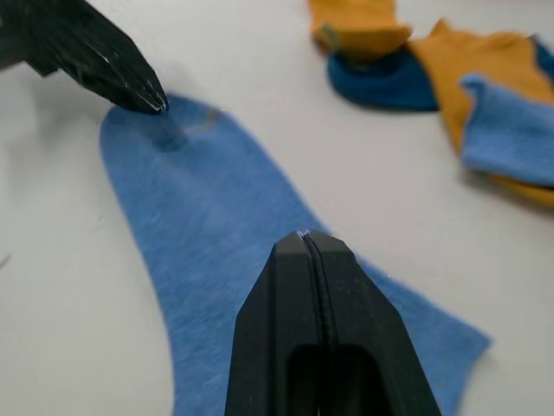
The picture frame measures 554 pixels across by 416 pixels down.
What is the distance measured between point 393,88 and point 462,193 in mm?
92

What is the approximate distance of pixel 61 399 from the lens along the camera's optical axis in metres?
0.105

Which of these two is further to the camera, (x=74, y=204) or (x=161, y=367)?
(x=74, y=204)

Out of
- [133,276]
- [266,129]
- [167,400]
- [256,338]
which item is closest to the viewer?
[256,338]

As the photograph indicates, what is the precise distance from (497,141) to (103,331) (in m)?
0.199

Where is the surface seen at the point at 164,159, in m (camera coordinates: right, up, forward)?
(-0.056, 0.023, 0.172)

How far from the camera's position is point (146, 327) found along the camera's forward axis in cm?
11.9

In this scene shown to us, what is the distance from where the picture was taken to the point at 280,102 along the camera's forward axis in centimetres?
21.8

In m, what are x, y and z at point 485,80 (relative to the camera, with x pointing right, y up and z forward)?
(0.109, 0.066, 0.175)

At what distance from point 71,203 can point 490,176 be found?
205 mm

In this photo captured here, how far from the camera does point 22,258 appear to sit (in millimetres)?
140

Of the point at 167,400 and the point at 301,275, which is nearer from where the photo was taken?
the point at 301,275

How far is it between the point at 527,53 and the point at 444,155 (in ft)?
0.477

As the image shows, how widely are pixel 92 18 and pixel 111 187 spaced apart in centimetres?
9.5

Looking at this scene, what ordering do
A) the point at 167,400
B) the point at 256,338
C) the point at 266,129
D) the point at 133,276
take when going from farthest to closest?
the point at 266,129, the point at 133,276, the point at 167,400, the point at 256,338

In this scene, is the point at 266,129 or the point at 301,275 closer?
the point at 301,275

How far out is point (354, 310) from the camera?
0.206ft

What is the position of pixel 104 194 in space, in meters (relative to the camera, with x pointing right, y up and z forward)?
(-0.083, 0.006, 0.163)

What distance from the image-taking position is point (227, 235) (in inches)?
5.50

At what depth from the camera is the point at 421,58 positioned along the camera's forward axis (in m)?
0.246

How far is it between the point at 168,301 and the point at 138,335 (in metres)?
0.015

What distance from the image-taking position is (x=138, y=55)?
0.606ft

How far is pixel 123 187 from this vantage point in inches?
6.28
